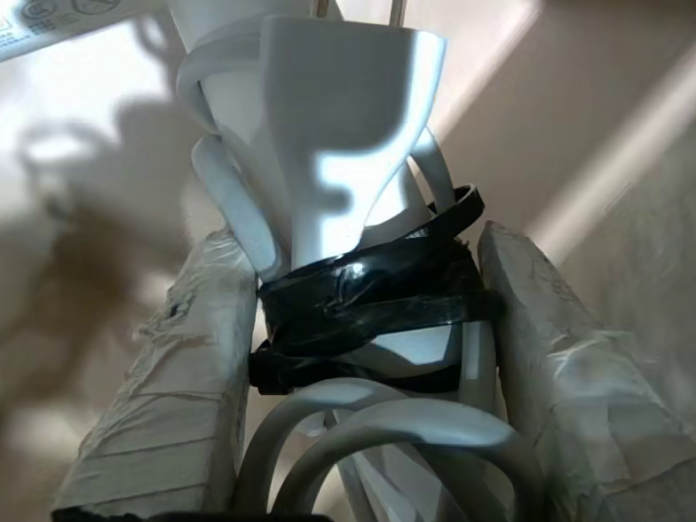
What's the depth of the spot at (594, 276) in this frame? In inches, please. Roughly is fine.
12
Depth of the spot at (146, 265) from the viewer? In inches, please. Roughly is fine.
12
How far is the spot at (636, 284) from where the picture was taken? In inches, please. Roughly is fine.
11
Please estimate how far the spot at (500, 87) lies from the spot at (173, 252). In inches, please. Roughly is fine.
8
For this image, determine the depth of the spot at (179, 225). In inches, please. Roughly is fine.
13
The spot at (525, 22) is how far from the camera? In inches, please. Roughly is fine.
11
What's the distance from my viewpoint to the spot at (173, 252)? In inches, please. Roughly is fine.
13
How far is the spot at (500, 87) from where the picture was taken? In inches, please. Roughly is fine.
12
